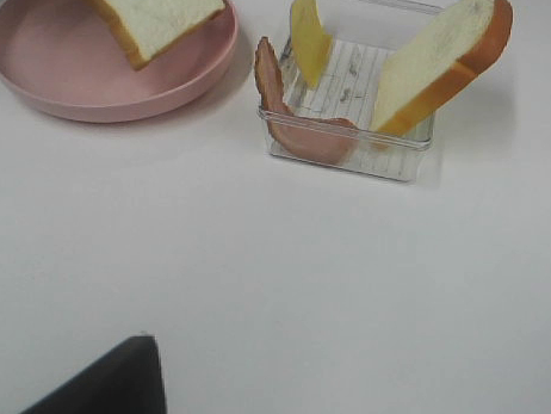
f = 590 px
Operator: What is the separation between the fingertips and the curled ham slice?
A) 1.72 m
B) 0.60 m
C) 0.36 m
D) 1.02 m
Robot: C) 0.36 m
